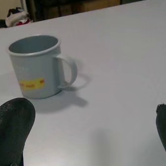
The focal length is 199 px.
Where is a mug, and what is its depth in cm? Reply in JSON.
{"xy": [37, 65], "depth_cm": 26.8}
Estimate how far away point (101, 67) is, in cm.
37.1
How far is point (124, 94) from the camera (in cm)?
29.6
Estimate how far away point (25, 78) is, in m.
0.282
